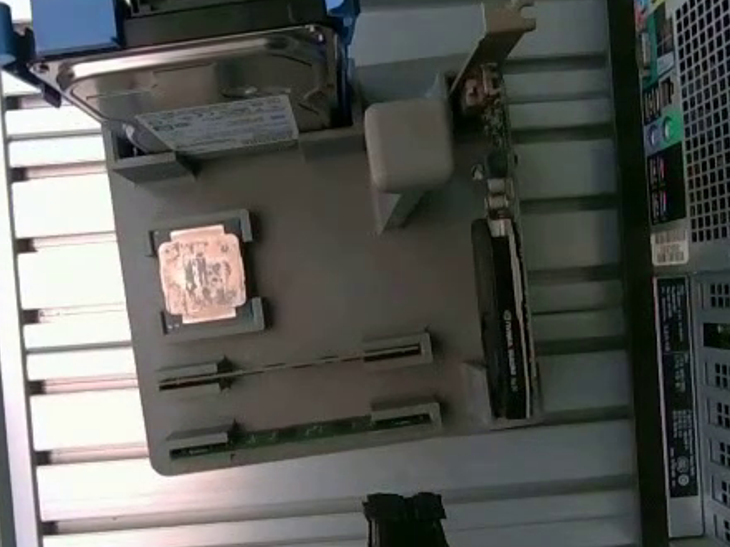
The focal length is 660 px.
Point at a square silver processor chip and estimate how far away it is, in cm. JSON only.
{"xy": [203, 272], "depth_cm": 34.1}
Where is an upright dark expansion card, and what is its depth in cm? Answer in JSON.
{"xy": [506, 315], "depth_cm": 28.6}
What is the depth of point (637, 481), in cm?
36.1
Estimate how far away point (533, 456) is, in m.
0.36
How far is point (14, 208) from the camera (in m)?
0.36
